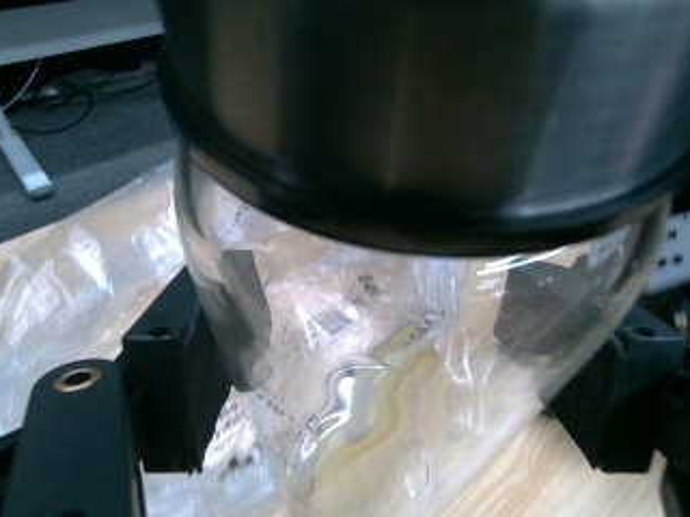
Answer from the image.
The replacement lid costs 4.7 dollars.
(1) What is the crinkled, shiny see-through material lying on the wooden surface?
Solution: It looks like clear plastic packaging.
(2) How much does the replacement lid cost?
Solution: The replacement lid costs 4.7 dollars.
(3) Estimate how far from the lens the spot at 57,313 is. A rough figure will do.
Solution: The camera sees the spot at 57,313 at a depth of 24 centimeters.
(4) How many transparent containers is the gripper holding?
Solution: The gripper is holding one transparent container.
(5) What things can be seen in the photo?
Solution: Clear container with a dark metallic top, black gripper fingers, clear plastic packaging, wooden surface, cables, carpet
